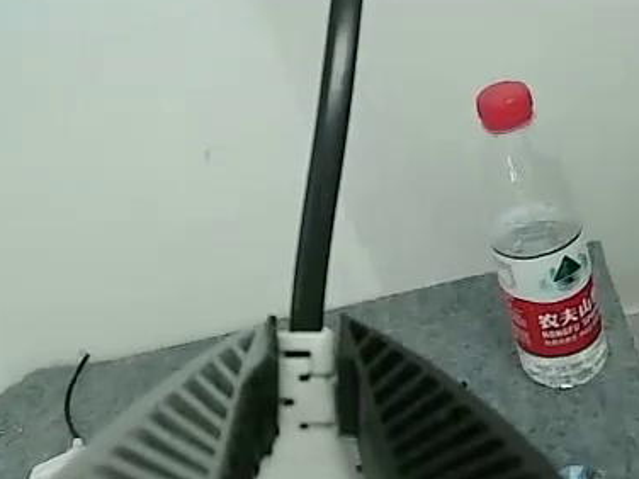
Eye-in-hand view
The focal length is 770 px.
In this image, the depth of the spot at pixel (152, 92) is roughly 0.58 metres.
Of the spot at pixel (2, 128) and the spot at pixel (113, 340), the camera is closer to the spot at pixel (2, 128).
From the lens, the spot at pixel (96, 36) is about 0.55 metres away.
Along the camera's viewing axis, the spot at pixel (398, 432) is 0.10 metres out.
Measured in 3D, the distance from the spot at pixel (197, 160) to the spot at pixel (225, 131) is 0.03 metres.
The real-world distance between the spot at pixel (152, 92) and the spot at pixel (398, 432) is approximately 0.51 metres.
